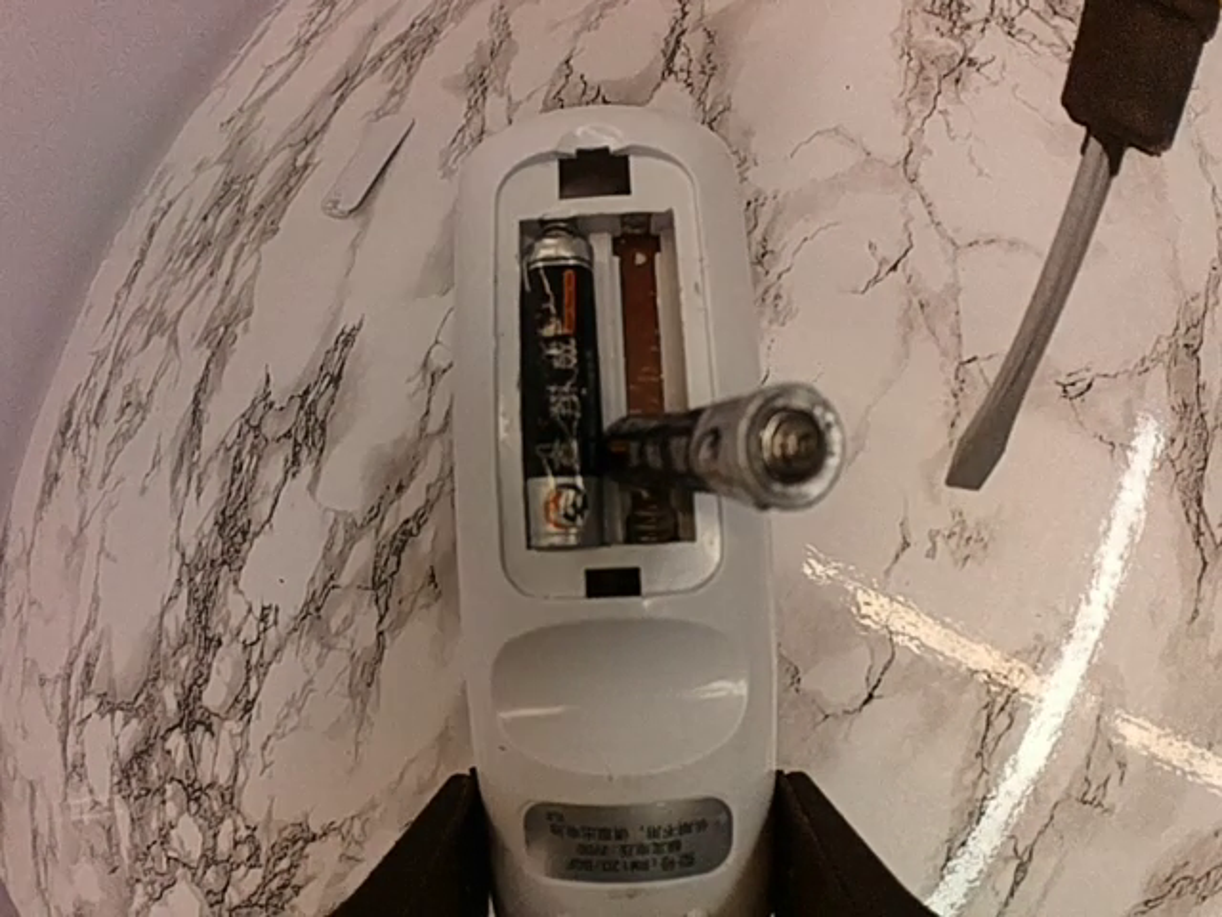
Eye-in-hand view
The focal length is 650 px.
What's the minimum gripper opening that fits around the battery near 562,400 (m)? Reply in plain English.

Looks like 0.010 meters.

What depth would a depth sensor at the camera report for the battery near 562,400 (m)? Reply in plain English.

Around 0.081 meters.

